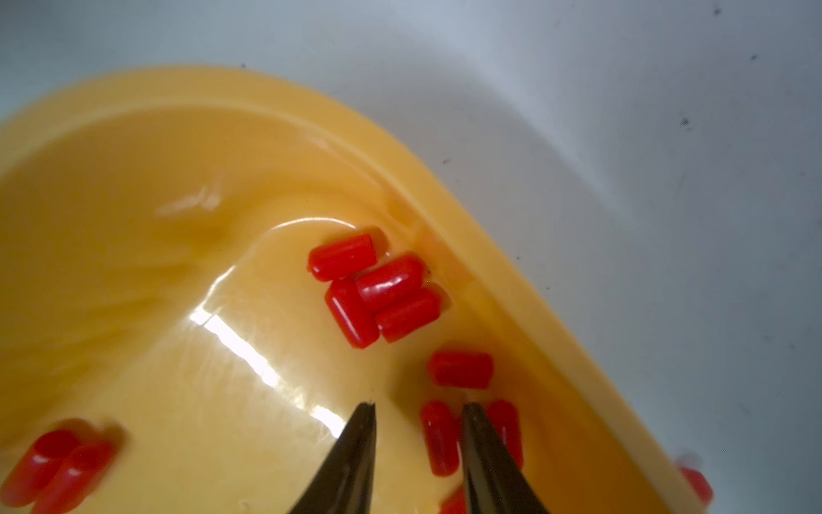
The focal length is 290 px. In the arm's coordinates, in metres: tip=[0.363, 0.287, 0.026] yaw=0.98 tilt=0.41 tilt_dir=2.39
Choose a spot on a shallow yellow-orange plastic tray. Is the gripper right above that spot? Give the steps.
Shallow yellow-orange plastic tray: pixel (232, 377)
Where the gripper would land: (411, 401)
Gap right in the picture ≈ -0.064 m
Gap up in the picture ≈ 0.009 m
Picture right, in the arm's axes = (cos(yaw), sin(yaw)) = (cos(0.98), sin(0.98)) = (0.557, 0.830)
Picture up, in the arm's axes = (-sin(yaw), cos(yaw)) = (-0.830, 0.557)
Move = gap right × picture right + gap up × picture up = -0.064 × (0.557, 0.830) + 0.009 × (-0.830, 0.557) = (-0.043, -0.048) m
New position = tip + move = (0.363, 0.287) + (-0.043, -0.048) = (0.320, 0.239) m
Length of the move = √((-0.043)² + (-0.048)²) = 0.064 m
Lined up (within 0.02 m)? 0.064 ≥ 0.02, so no
